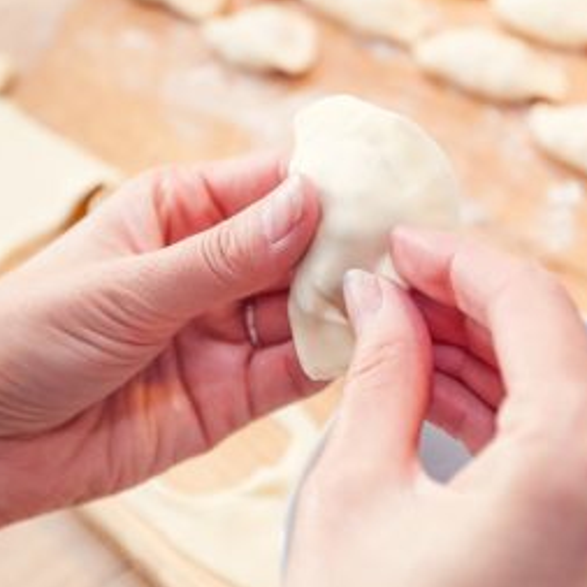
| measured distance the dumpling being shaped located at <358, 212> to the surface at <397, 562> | 5 inches |
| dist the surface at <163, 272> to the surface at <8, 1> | 12 inches |
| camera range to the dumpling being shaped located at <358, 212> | 24 inches |
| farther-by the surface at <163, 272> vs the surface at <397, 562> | 4 inches |
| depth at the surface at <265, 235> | 24 inches |
